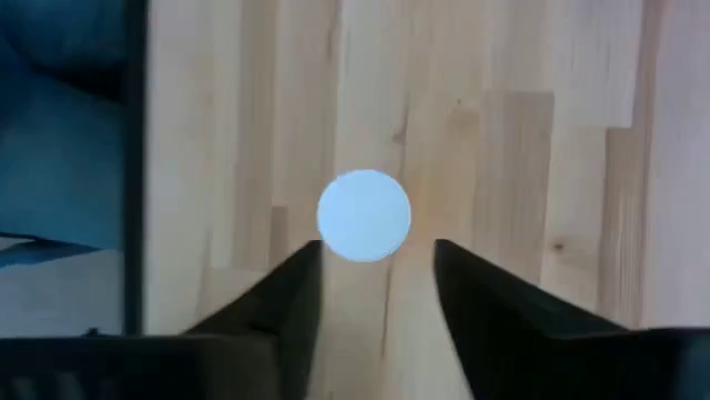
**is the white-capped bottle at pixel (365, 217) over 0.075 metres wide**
No.

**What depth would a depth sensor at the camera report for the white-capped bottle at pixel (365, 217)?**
0.170 metres.

